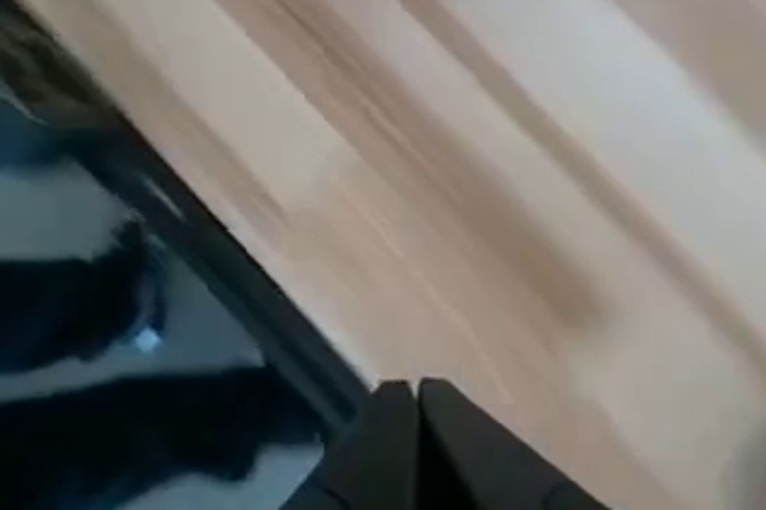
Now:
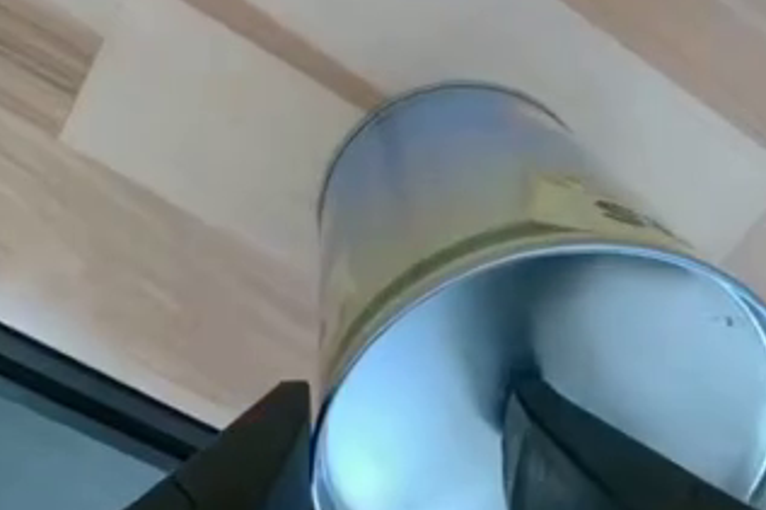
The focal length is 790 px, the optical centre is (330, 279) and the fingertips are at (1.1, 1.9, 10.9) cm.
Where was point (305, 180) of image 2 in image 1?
[722, 457]
